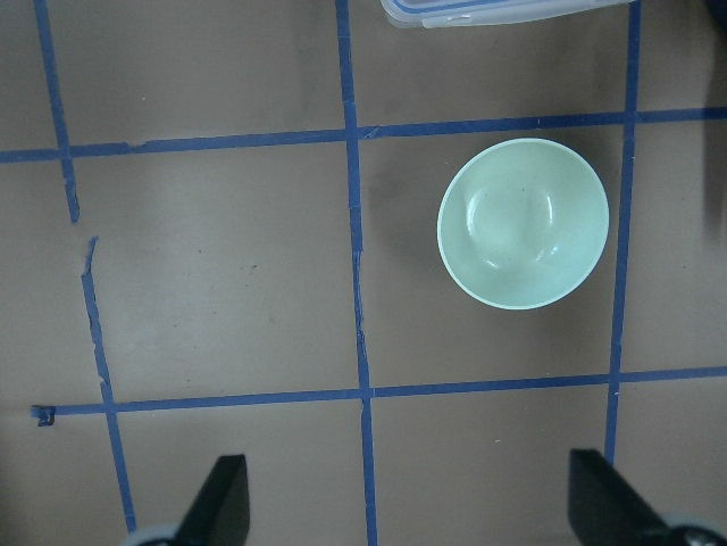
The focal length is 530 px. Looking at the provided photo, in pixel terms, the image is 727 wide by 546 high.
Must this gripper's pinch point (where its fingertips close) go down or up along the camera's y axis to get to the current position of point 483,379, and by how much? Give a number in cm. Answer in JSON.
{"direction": "down", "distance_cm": 4.4}

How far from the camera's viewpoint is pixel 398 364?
49.9cm

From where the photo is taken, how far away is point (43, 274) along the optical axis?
1.557ft

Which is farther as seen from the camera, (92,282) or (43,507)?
(43,507)

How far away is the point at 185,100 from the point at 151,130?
3.9cm

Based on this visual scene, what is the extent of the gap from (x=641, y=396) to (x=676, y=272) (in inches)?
4.89

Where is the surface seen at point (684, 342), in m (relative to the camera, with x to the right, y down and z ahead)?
(0.301, 0.066, 0.497)

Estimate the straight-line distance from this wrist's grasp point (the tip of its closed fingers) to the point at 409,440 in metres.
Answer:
0.375

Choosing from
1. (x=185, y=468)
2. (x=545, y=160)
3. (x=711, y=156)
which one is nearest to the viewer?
(x=545, y=160)

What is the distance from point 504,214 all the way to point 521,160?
50mm

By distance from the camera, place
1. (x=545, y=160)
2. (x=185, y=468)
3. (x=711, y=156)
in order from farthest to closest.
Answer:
(x=185, y=468), (x=711, y=156), (x=545, y=160)

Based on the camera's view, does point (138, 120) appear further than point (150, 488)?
No

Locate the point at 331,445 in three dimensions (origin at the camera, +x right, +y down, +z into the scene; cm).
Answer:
(-3.4, 16.9, 51.8)

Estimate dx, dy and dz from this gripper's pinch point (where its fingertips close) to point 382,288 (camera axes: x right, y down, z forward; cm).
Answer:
(0.3, -4.4, 32.1)

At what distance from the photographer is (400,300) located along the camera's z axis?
19.08 inches

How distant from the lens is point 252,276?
478 millimetres

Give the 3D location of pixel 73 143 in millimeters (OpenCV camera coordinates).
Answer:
(-249, -110, 448)

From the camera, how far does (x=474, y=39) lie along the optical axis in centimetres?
43.3

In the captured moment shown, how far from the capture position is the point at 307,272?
18.79 inches

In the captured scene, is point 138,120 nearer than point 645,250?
Yes

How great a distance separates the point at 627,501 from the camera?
0.381ft

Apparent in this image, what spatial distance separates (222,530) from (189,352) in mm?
397

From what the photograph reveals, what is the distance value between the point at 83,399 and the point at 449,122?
0.425m

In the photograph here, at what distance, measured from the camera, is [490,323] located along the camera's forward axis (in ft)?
1.610

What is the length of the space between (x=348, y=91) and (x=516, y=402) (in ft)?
1.069

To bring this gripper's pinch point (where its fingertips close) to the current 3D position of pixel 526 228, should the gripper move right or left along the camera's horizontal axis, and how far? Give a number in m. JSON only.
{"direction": "right", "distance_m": 0.129}

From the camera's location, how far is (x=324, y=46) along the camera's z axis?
0.433 m
